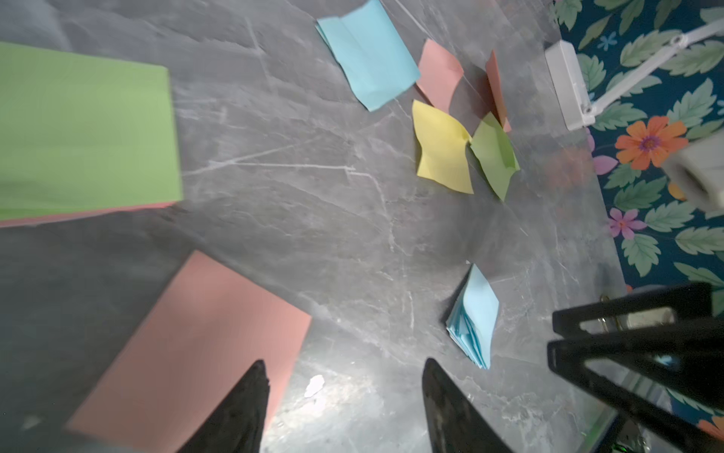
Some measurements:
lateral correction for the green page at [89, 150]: Left.
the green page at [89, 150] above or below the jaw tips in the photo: Above.
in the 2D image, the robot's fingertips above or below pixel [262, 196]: Below.
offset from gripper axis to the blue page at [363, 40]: 1.2 cm to the right, then 12.5 cm up.
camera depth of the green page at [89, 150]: 11.7 cm.
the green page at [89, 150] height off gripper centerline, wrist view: 6.6 cm up.
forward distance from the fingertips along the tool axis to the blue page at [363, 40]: 20.2 cm.
